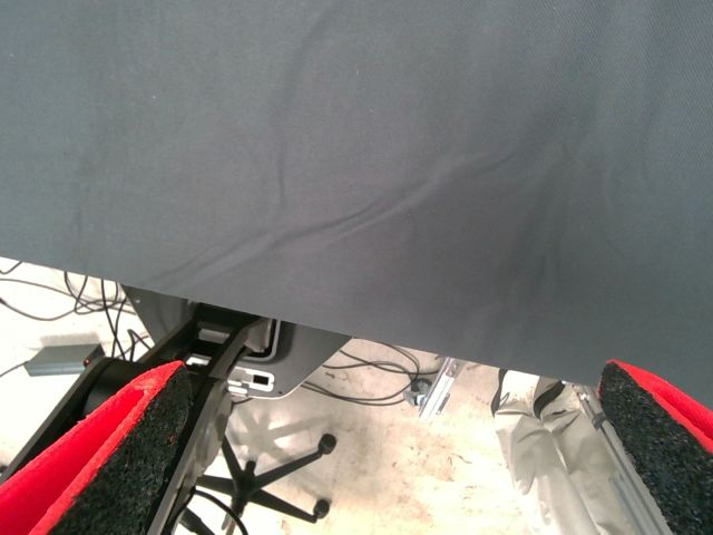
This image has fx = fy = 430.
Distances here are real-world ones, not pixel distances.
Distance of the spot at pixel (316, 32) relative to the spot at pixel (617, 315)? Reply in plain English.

Close to 0.238 meters.

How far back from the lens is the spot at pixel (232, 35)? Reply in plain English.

About 0.206 meters from the camera.

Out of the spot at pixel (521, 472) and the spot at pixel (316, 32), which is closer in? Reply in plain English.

I'd say the spot at pixel (316, 32).

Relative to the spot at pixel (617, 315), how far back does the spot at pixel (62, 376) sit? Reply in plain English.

About 1.149 meters further away.

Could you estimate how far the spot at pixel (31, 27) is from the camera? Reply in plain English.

The depth is 0.208 meters.

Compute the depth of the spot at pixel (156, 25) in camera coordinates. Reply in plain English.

Approximately 0.205 meters.

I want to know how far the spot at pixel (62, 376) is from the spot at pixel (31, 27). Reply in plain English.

Roughly 1.533 meters in a straight line.

